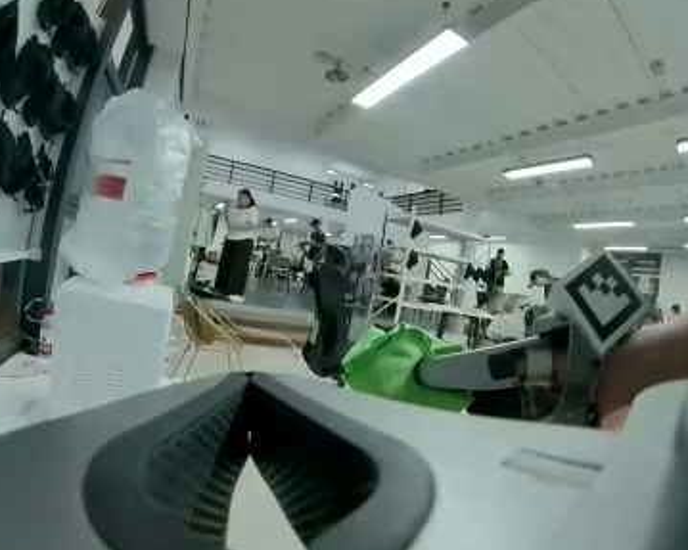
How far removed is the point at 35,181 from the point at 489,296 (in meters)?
5.05

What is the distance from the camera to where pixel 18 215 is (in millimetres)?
627

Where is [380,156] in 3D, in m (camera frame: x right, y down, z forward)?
(0.643, -1.844, 4.488)

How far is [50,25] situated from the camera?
1.360 feet

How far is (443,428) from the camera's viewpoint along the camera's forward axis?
0.269ft

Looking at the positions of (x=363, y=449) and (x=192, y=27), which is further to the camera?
(x=192, y=27)

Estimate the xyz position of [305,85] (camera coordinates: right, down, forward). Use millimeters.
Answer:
(-304, -2056, 2761)

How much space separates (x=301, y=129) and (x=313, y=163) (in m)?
0.77

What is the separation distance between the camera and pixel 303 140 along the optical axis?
13.099ft

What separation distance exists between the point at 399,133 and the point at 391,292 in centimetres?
217.0

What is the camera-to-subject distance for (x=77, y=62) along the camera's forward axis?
66.8 centimetres

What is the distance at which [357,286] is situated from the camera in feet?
14.72

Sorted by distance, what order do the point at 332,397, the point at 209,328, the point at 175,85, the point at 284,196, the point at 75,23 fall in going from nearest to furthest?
the point at 332,397 < the point at 75,23 < the point at 209,328 < the point at 175,85 < the point at 284,196

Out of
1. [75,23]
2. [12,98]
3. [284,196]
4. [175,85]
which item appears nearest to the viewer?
[12,98]

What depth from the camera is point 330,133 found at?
3.81 m

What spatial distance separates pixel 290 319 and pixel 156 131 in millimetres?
3109

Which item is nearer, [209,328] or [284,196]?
[209,328]

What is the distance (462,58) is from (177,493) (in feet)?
9.70

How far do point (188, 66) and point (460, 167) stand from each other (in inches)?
154.88

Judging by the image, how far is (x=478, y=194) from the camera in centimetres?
519.8

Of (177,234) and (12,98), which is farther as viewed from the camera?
(177,234)

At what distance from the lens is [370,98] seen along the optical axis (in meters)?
2.42

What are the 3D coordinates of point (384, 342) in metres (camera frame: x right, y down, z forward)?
(0.035, 0.057, 0.259)
